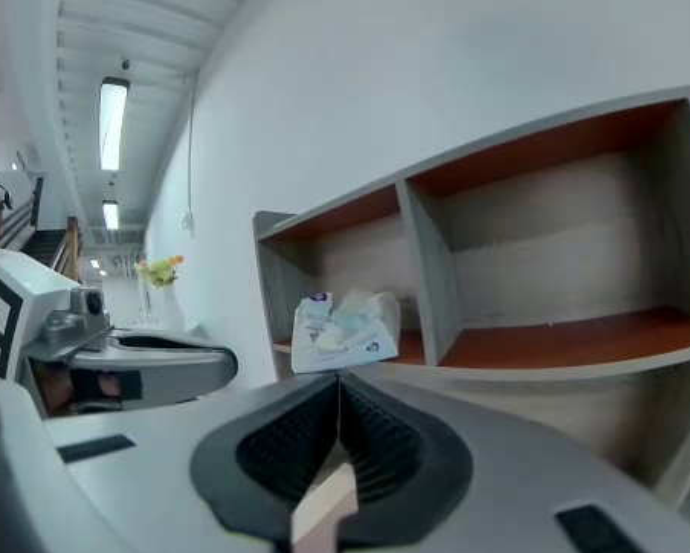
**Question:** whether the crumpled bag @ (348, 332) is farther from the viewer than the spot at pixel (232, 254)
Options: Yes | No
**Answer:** No

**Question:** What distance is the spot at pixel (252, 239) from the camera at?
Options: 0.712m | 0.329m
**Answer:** 0.712m

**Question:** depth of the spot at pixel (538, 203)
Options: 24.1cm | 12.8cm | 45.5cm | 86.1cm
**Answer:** 24.1cm

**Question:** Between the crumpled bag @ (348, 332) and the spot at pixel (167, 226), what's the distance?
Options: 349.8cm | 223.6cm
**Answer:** 223.6cm

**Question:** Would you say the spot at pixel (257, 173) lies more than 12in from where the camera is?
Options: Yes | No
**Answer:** Yes

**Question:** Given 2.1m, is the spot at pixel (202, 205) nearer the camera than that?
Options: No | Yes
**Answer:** Yes

